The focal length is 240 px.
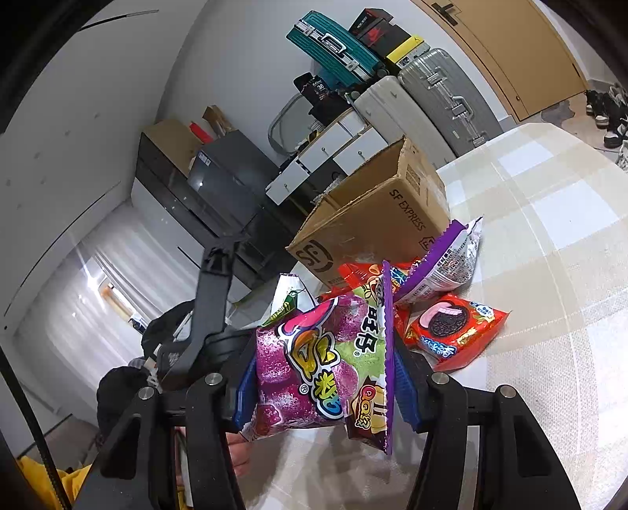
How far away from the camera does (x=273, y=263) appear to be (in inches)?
125.17

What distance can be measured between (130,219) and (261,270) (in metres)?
3.02

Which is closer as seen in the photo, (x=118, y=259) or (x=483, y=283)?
(x=483, y=283)

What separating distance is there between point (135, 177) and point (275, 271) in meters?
3.16

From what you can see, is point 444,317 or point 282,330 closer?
point 282,330

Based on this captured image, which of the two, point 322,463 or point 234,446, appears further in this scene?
point 322,463

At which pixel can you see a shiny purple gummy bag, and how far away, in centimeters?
(314, 365), 9.2 centimeters

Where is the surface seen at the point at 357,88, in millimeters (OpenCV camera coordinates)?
(300, -1220, 1439)

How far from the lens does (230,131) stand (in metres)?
2.67

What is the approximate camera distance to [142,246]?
3.75 m

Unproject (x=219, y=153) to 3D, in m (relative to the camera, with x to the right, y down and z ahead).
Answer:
(-1.077, -1.173, 2.446)

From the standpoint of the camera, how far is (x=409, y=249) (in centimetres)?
30.9

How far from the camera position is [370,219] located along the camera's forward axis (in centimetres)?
30.3

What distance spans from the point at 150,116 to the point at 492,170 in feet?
14.19

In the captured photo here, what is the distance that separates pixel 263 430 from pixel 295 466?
7.49 inches

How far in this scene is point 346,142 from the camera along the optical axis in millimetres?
1725

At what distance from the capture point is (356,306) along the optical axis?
10.1cm

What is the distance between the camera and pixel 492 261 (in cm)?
20.7
